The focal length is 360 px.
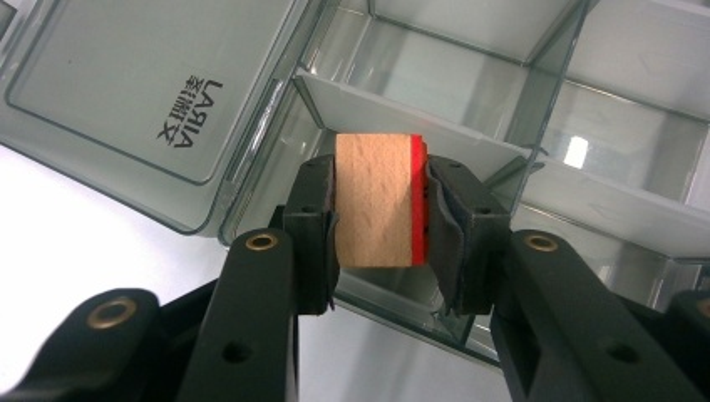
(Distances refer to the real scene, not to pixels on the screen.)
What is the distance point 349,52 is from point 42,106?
0.123 meters

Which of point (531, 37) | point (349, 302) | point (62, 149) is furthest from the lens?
point (62, 149)

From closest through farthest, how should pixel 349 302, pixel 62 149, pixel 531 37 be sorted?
pixel 349 302 → pixel 531 37 → pixel 62 149

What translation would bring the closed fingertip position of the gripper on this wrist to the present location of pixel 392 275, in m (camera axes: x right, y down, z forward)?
(0.008, 0.030, 0.017)

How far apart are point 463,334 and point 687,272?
84 millimetres

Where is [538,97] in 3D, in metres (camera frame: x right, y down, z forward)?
(0.052, -0.029, 0.102)

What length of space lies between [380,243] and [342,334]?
2.02 inches

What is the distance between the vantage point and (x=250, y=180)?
0.103m

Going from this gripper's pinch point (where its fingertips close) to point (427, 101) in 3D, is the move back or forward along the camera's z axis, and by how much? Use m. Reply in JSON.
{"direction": "forward", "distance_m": 0.025}

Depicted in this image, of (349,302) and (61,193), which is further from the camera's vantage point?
(61,193)

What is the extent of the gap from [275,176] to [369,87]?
0.048m

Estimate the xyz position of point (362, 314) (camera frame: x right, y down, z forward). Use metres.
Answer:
(0.002, 0.028, 0.089)

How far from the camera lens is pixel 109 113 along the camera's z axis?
136 mm

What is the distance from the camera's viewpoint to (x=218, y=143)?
0.119m

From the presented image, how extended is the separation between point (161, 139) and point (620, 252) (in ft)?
0.520

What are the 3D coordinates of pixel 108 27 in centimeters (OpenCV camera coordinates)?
(-10.0, -7.1, 14.6)

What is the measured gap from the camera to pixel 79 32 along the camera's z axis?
0.148 metres

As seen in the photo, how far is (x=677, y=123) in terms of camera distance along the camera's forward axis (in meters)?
0.124

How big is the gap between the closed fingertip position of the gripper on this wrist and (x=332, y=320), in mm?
51

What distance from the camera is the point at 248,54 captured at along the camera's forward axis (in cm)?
12.7

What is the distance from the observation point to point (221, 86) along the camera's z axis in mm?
125

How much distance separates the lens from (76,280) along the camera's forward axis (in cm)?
13.5

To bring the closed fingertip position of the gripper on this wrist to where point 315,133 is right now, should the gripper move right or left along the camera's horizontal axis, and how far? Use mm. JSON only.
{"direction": "left", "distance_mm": 19}

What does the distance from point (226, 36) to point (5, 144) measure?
99 millimetres

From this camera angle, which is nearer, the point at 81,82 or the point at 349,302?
the point at 349,302

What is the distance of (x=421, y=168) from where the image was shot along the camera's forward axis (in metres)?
0.090

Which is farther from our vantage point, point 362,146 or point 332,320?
point 332,320
